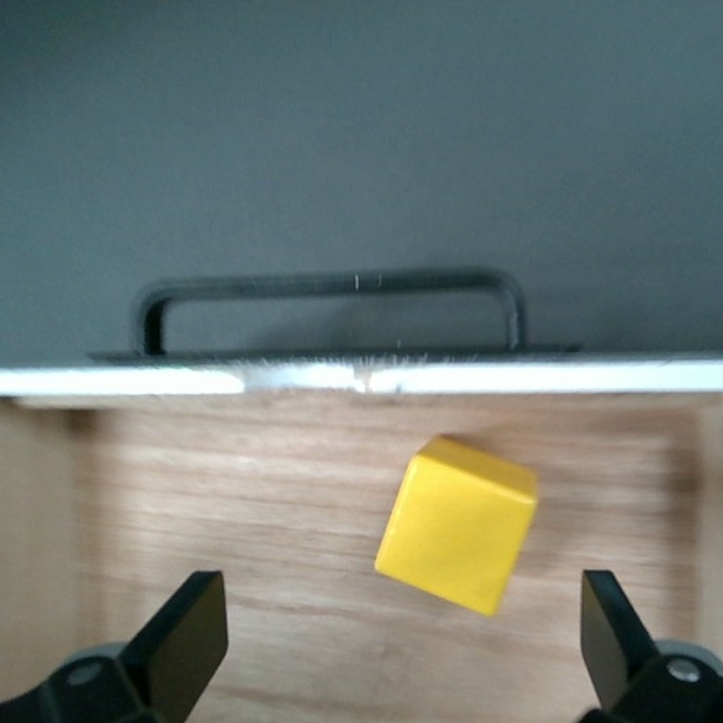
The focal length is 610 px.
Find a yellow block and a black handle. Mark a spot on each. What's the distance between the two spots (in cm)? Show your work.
Yellow block: pixel (464, 509), depth ≈ 21.7 cm
Black handle: pixel (161, 296), depth ≈ 24.7 cm
Gap across the image ≈ 14.6 cm
Depth gap = 24.7 - 21.7 = 3.0 cm
Straight-line distance = √(gap across the image² + depth gap²) = √(14.6² + 3.0²) = 14.9 cm
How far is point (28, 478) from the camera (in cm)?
26.8
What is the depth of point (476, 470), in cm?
22.6
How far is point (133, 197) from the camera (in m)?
0.38
